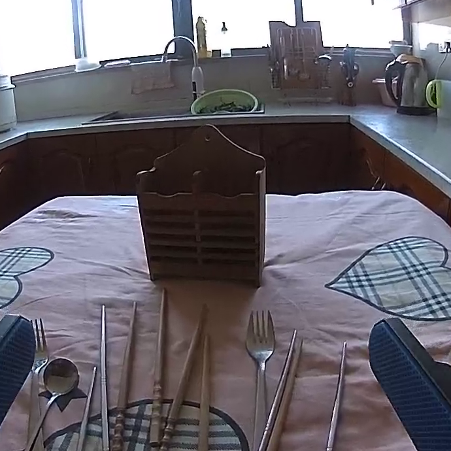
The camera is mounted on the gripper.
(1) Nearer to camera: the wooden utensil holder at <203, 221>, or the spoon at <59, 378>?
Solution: spoon
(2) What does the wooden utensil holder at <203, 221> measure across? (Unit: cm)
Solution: 13.9
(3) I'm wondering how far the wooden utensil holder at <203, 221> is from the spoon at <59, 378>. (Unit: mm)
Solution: 220
